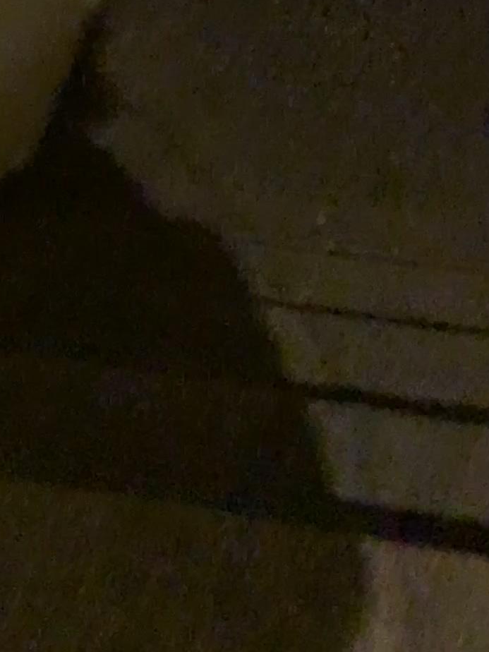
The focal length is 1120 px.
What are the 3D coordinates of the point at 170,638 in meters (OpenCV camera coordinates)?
(-0.08, 0.35, 1.28)

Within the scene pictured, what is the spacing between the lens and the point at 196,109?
3226 millimetres

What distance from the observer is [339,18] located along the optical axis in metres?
3.61

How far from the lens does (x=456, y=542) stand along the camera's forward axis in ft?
4.54

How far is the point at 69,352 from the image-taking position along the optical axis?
198 centimetres

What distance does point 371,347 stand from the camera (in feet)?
6.85

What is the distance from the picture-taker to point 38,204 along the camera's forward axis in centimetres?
264

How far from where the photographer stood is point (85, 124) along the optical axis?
10.2 ft

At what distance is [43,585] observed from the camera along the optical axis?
51.7 inches

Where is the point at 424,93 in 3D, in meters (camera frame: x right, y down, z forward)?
(0.54, -0.69, 3.34)

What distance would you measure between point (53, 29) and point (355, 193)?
0.99m

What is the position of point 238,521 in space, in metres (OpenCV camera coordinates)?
(-0.01, 0.25, 1.45)

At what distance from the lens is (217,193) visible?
9.46 feet
